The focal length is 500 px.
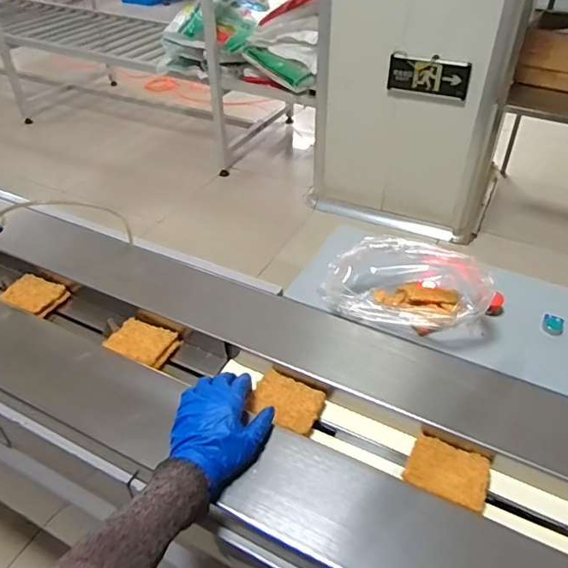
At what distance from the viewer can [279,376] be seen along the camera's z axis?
70.8 cm

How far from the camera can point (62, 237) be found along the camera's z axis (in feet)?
3.77

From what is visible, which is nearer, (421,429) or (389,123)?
(421,429)

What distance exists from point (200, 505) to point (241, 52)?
7.197 ft

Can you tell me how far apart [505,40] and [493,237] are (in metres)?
0.84

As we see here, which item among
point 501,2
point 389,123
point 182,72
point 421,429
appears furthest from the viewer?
point 182,72

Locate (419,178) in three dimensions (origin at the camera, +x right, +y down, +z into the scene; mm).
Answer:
(595, -463, 2179)

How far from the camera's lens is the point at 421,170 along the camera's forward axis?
215.2 cm

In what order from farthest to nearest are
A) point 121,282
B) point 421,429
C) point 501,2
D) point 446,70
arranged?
point 446,70, point 501,2, point 121,282, point 421,429

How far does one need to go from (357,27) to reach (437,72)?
1.174ft

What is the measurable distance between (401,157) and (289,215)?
3.030 ft

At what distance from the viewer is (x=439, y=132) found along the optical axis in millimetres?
2019

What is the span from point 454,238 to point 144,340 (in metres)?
1.81

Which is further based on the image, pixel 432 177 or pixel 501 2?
pixel 432 177

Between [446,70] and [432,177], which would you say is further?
[432,177]

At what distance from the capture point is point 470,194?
2.10 metres

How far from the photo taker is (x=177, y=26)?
2.31 metres

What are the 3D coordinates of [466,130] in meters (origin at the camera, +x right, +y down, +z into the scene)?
(0.727, -0.610, 1.962)

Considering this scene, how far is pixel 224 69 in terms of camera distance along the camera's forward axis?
2402 millimetres

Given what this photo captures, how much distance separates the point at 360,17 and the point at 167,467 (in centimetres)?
185.9

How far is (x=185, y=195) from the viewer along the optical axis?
2690 mm

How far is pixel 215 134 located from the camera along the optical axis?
2590 millimetres

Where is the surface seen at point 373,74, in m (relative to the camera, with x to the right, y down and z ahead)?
(0.366, -0.853, 2.000)
